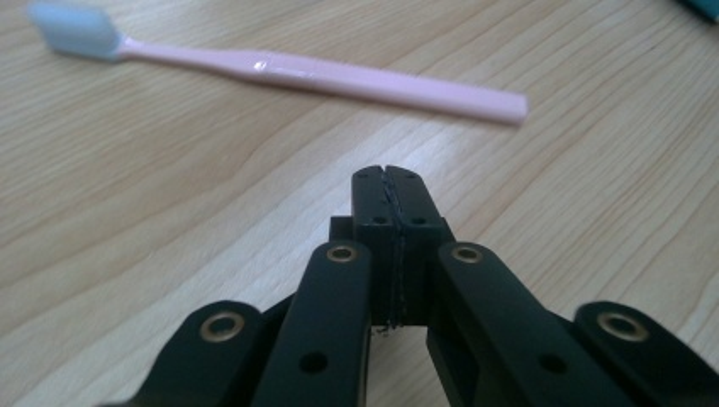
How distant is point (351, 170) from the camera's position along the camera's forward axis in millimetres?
135

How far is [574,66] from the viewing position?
0.17 meters

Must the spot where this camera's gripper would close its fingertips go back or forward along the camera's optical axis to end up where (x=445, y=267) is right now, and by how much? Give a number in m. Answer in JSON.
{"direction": "back", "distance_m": 0.040}

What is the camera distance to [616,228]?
0.455 ft

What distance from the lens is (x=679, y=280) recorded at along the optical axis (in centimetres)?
13.3

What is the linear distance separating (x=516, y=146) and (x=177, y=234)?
0.13m

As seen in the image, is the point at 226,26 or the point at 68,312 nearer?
the point at 68,312

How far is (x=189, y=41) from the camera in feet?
0.49

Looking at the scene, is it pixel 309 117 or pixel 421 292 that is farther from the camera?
pixel 309 117

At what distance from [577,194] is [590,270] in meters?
0.03

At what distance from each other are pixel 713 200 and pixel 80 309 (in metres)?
0.23

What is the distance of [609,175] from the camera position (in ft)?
0.48

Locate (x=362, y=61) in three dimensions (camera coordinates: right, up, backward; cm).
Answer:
(0.1, 6.0, -15.6)

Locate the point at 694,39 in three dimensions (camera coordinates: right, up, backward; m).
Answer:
(0.169, 0.083, -0.186)

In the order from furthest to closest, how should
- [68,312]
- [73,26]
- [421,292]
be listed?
[73,26] → [68,312] → [421,292]

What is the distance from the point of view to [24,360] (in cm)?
10.1

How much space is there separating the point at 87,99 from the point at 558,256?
18.1 cm

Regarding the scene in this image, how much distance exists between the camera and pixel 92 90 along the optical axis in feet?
0.45

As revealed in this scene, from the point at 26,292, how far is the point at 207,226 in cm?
5.3

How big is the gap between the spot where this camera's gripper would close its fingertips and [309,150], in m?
0.04

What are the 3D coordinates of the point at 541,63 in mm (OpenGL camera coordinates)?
(83, 64, -167)

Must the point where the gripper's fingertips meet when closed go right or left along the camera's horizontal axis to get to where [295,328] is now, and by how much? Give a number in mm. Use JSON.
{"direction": "left", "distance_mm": 20}

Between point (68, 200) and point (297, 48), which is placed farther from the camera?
point (297, 48)

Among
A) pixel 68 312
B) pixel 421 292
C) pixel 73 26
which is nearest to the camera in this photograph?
pixel 421 292

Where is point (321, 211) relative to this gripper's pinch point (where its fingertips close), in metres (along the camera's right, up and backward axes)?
(-0.023, -0.001, -0.016)

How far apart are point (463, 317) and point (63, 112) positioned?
0.15 m

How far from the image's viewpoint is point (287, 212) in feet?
0.41
